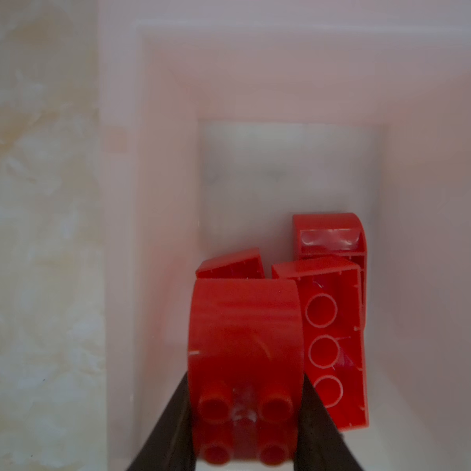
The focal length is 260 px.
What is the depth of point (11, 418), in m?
0.17
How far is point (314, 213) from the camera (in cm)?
14.5
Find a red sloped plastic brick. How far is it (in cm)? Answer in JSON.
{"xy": [245, 422], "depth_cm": 7.2}
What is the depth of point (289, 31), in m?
0.07
